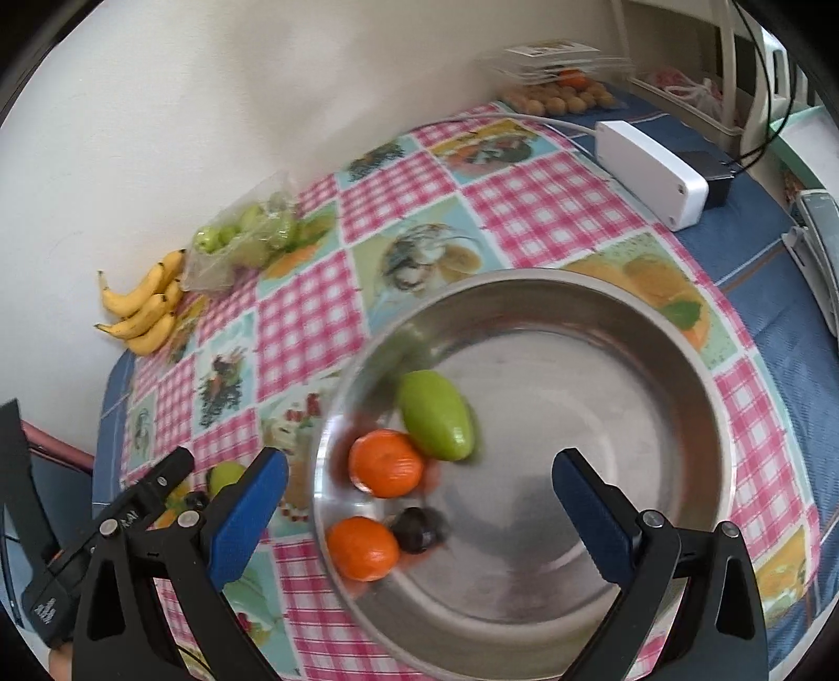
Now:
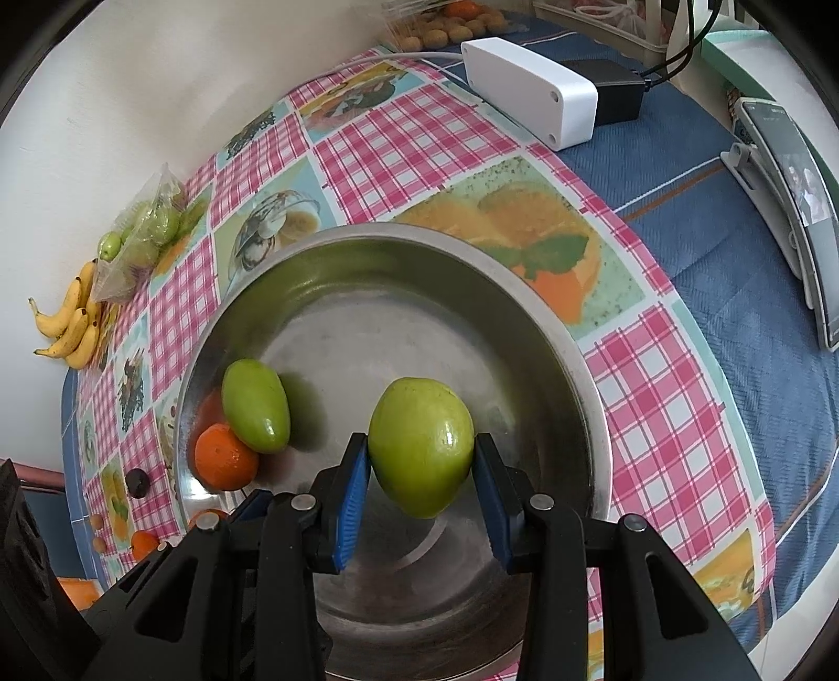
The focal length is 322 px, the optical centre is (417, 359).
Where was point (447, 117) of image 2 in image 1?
[585, 187]
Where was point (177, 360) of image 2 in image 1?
[300, 364]
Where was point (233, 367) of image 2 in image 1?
[415, 376]
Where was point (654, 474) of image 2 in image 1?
[744, 479]
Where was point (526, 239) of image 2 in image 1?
[660, 301]
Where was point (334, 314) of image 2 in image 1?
[510, 342]
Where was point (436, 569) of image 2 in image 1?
[588, 565]
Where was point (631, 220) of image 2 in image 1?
[726, 292]
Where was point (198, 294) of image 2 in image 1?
[332, 303]
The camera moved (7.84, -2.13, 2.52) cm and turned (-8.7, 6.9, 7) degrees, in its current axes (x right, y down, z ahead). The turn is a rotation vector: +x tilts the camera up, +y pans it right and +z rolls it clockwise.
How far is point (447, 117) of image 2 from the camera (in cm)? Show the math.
In image 1: (585, 187)
Lens distortion: too large to triangulate
Depth ≈ 18.8 cm
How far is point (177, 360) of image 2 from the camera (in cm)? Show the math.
In image 1: (300, 364)
Lens distortion: too large to triangulate
Depth ≈ 22.6 cm
